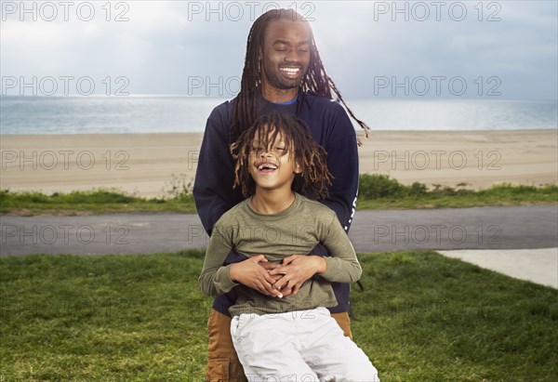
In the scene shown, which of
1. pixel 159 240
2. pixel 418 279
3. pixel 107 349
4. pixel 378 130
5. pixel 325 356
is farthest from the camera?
pixel 378 130

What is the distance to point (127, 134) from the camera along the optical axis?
1720 inches

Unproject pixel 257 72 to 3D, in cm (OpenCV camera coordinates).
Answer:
(-8, -46, 312)

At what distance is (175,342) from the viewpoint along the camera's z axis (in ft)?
21.6

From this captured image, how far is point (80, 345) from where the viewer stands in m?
6.42

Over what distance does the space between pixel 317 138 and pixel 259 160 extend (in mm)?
442

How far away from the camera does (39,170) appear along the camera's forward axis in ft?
76.5

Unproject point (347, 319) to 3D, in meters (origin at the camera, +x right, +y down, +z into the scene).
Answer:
(0.26, 0.49, 3.09)

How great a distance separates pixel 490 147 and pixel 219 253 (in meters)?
33.5

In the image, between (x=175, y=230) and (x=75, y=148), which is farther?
(x=75, y=148)

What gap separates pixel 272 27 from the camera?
302 centimetres

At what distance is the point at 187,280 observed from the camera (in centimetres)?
857

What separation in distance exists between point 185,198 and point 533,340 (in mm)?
9444

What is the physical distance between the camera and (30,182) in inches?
810

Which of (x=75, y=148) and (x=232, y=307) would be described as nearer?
(x=232, y=307)

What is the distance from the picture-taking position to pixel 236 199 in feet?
10.2

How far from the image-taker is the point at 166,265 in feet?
29.7

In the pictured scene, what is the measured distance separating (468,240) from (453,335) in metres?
4.45

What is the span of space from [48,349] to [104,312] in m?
1.01

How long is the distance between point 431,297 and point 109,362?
3227mm

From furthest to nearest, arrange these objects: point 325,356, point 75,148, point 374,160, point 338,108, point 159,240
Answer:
1. point 75,148
2. point 374,160
3. point 159,240
4. point 338,108
5. point 325,356

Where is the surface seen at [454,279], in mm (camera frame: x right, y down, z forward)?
(1837, 926, 8477)

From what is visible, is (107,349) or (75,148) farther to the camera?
(75,148)
